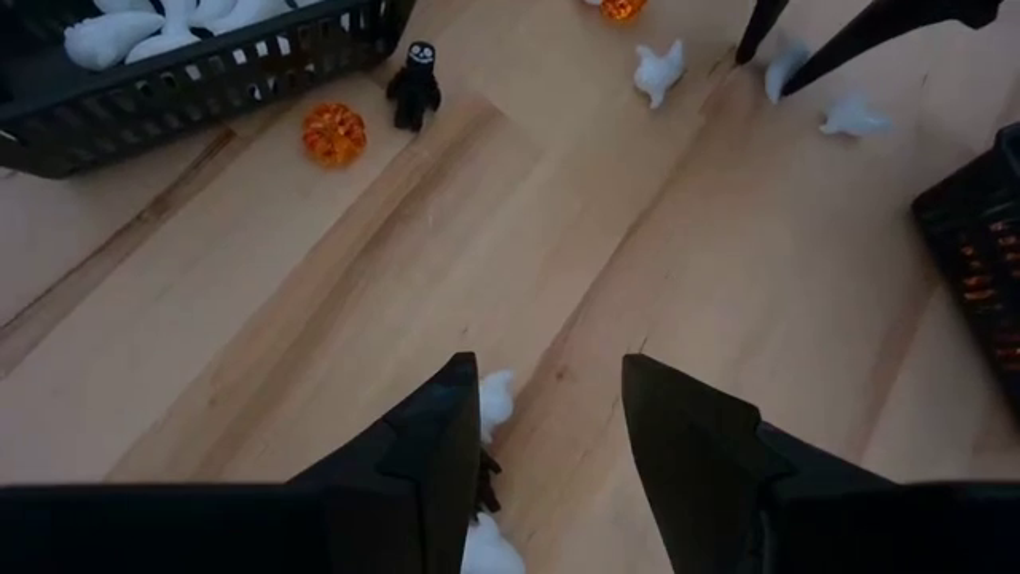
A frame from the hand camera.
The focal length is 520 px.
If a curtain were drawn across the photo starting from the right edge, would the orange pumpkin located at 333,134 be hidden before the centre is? no
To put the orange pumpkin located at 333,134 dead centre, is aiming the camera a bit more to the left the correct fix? yes
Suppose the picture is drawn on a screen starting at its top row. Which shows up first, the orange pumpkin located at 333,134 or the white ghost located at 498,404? the orange pumpkin
